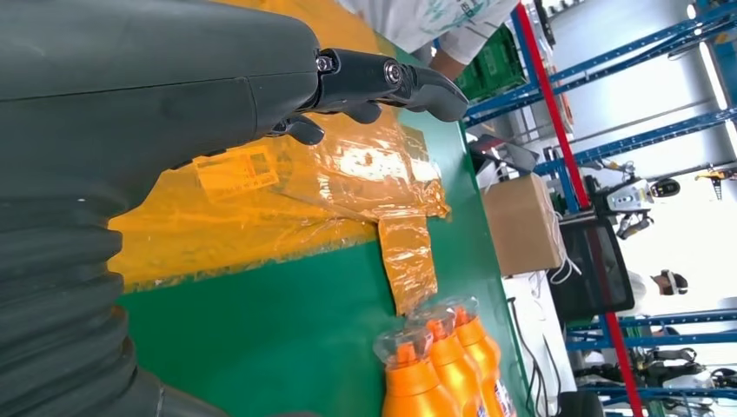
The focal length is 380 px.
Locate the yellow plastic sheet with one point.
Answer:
(288, 200)

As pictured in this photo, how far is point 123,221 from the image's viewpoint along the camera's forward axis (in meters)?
0.22
